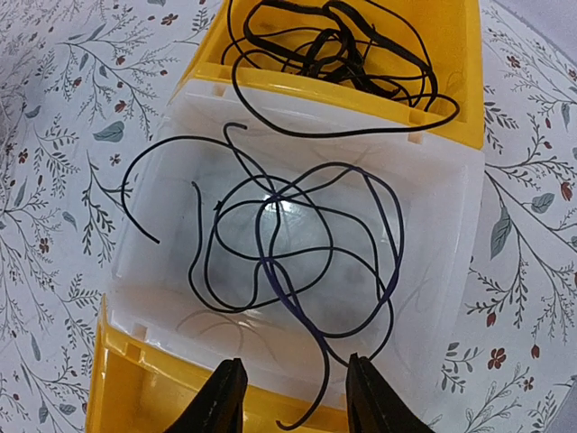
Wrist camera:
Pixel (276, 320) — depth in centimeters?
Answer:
18.0cm
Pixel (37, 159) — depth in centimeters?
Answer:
22.3cm
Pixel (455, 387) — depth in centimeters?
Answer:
16.8cm
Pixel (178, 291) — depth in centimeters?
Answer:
18.7cm
